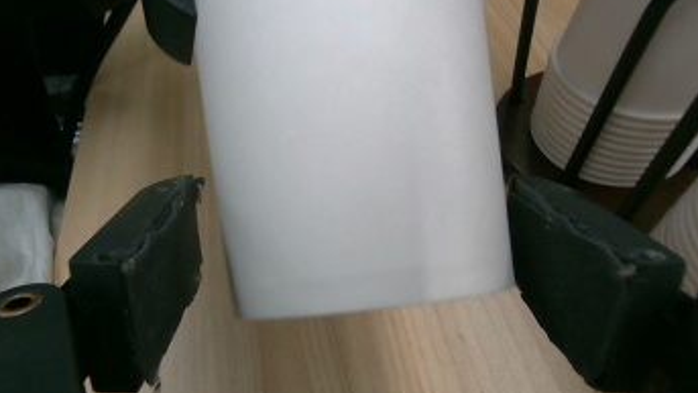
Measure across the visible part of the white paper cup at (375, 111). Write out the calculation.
Actual size ≈ 6.6 cm
Edges: (208, 130), (493, 98)
Size in pixels = √((493 − 208)² + (130 − 98)²) = 287 px
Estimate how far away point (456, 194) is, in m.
0.093
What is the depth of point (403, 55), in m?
0.091
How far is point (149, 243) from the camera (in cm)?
7.2
